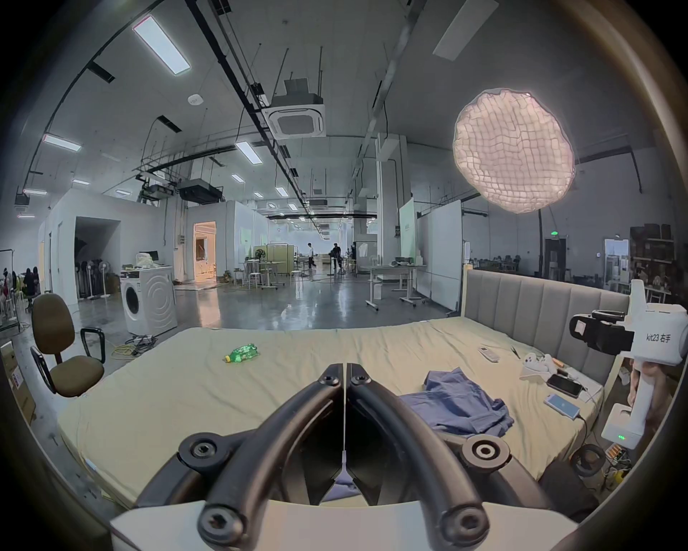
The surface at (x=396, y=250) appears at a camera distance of 246.6 inches.
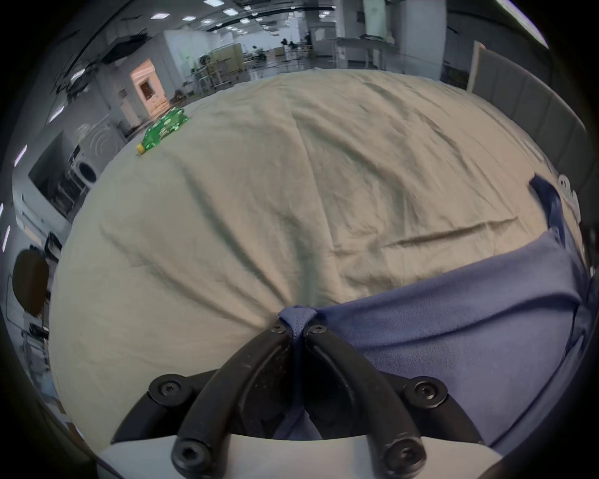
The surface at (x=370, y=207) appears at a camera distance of 4.7 inches.
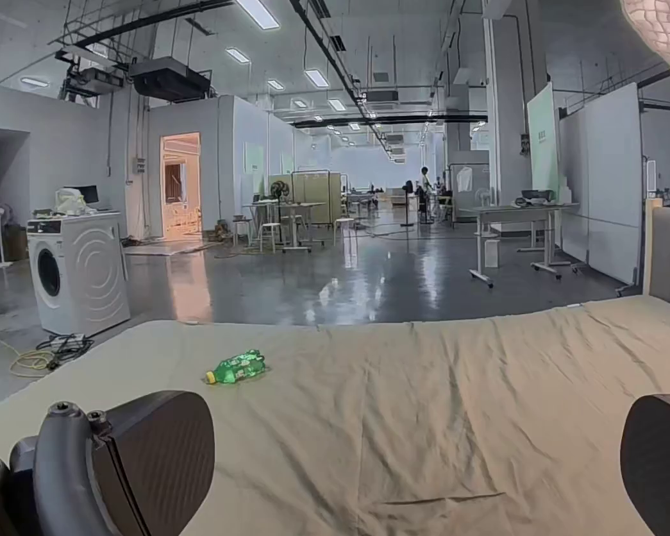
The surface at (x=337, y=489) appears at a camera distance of 20.2 inches.
